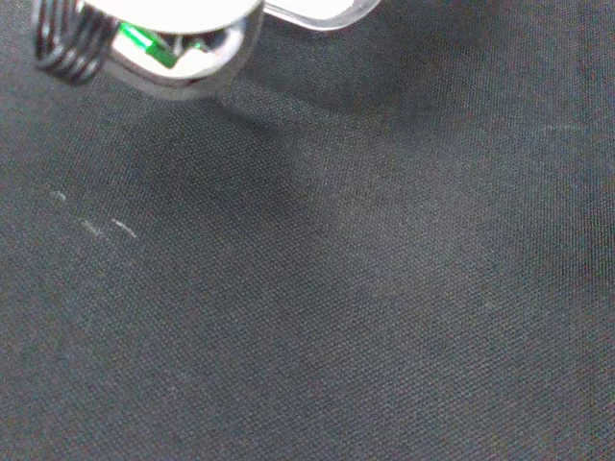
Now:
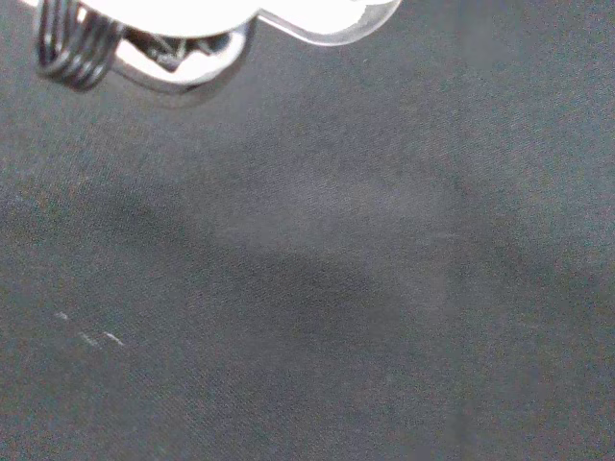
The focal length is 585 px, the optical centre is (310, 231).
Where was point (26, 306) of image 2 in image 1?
[16, 183]
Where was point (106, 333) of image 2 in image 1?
[115, 222]
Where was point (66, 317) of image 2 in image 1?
[64, 198]
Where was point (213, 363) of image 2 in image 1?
[252, 269]
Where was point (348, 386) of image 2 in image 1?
[430, 310]
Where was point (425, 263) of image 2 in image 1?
[538, 161]
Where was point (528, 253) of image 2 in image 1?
out of view
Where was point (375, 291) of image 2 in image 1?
[469, 192]
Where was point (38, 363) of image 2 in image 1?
[27, 253]
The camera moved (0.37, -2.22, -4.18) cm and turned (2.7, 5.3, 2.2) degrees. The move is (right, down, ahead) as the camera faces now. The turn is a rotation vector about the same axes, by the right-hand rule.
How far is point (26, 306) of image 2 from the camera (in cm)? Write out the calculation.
Same point in image 1: (16, 183)
Lens distortion: small
Corrected for the turn = (16, 183) rotated by (-2.7, -5.3, -2.2) degrees = (-56, 222)
Shift in y = 222 − 306 = -84 px
Pixels from centre = 222 − 231 = -9 px
Depth = (focal length × move down − pixels from centre × move ahead) ÷ shift = (585 × (-2.22) − (-9) × (-4.18)) ÷ (-84) = (-1298.7 − 37.62) ÷ (-84) = -1336.32 ÷ (-84) = 15.9 cm
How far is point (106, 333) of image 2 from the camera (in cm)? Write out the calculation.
Same point in image 1: (115, 222)
Lens distortion: small
Corrected for the turn = (115, 222) rotated by (-2.7, -5.3, -2.2) degrees = (53, 259)
Shift in y = 259 − 333 = -74 px
Pixels from centre = 259 − 231 = 28 px
Depth = (focal length × move down − pixels from centre × move ahead) ÷ shift = (585 × (-2.22) − 28 × (-4.18)) ÷ (-74) = (-1298.7 − (-117.04)) ÷ (-74) = -1181.66 ÷ (-74) = 16.0 cm
